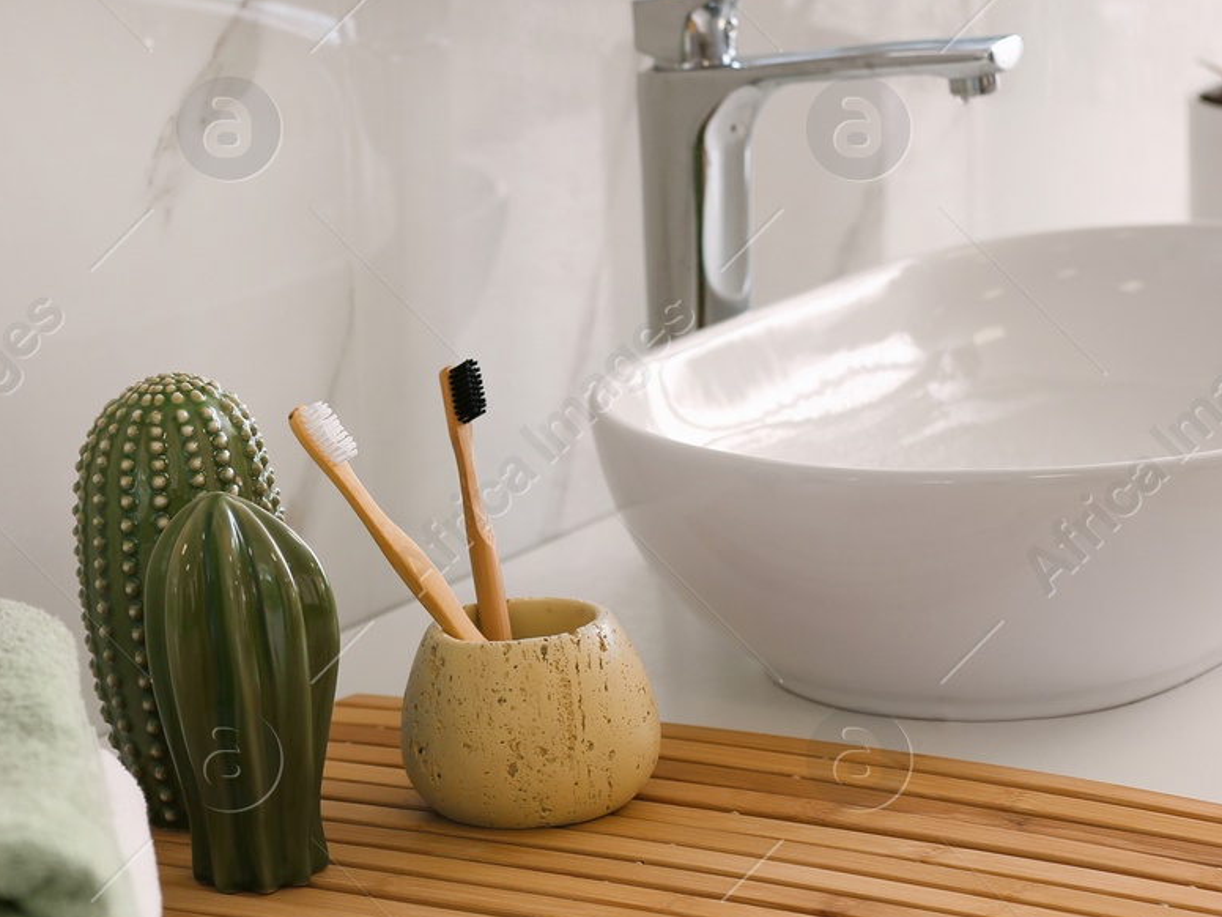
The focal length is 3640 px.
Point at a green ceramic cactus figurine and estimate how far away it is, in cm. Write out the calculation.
Position in the image: (125, 542)
Endpoints: (155, 826), (175, 377)
Size in the image = sqrt((175 - 155)**2 + (826 - 377)**2) = 449 px
Physical size ~ 18.5 cm
Depth = focal length * physical size / size in the image = 3640 * 18.5 / 449 = 150.0 cm
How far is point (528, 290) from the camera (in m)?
1.96
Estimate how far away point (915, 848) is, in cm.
150.4
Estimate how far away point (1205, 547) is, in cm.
156.9
